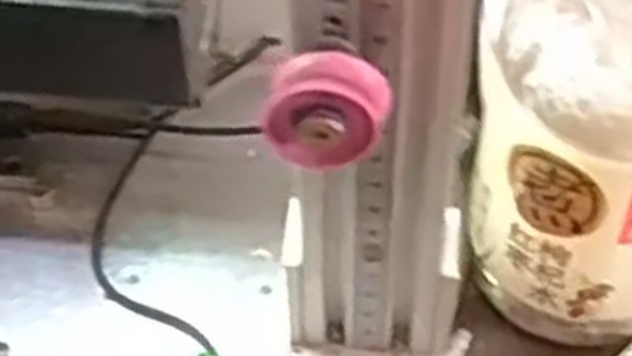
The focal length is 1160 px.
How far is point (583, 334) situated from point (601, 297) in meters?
0.026

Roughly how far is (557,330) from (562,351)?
13mm

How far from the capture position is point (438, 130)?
0.941 ft

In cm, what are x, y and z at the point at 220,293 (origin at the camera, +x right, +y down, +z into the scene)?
(-3.1, 3.8, 37.6)

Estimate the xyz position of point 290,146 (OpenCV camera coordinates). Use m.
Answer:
(-0.005, -0.007, 0.257)

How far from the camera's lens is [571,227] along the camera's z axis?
0.328m

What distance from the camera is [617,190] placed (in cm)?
31.1

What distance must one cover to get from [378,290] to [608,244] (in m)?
0.067

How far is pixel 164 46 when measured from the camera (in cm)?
33.3

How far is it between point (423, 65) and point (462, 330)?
0.144m

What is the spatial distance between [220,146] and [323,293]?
79mm

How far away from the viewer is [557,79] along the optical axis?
29.5 cm

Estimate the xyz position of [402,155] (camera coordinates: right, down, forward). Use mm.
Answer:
(22, -6, 289)

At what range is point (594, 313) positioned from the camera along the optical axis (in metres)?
0.354

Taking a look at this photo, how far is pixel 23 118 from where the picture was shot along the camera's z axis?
419 mm

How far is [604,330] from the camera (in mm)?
369

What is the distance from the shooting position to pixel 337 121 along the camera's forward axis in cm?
24.9
